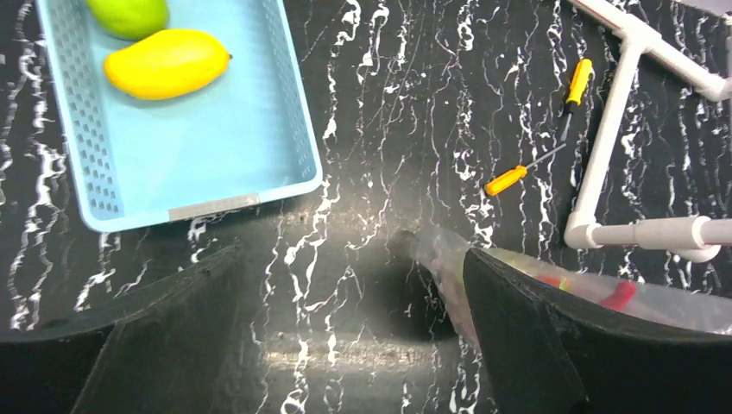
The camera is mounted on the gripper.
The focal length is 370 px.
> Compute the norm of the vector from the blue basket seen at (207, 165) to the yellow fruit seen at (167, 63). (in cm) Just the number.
11.0
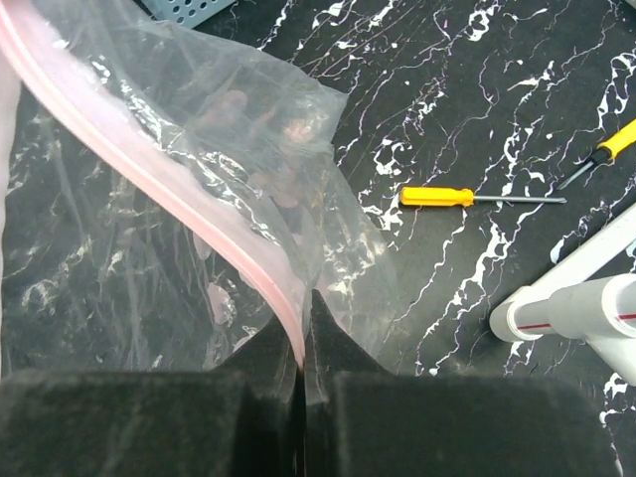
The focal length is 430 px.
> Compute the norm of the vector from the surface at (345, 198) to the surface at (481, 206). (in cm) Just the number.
13.4
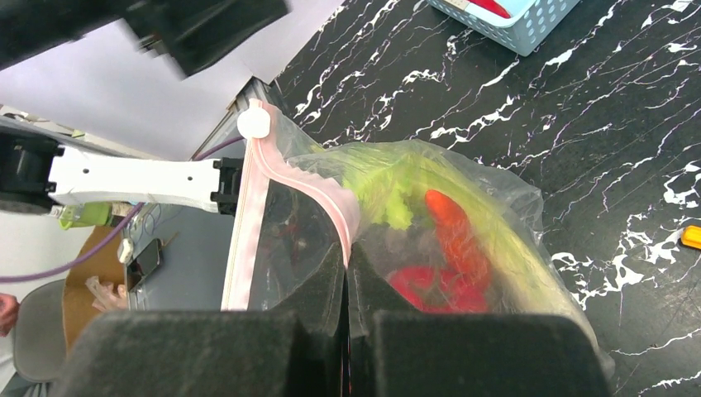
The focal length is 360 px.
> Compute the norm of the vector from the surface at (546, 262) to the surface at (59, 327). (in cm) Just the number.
147.5
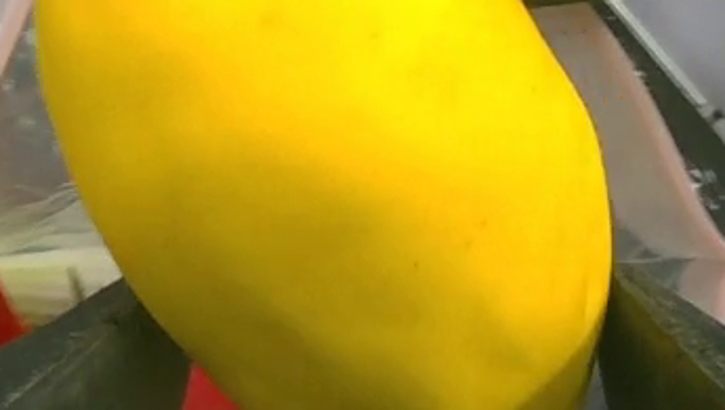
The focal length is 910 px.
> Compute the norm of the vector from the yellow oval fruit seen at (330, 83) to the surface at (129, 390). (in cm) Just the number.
5.5
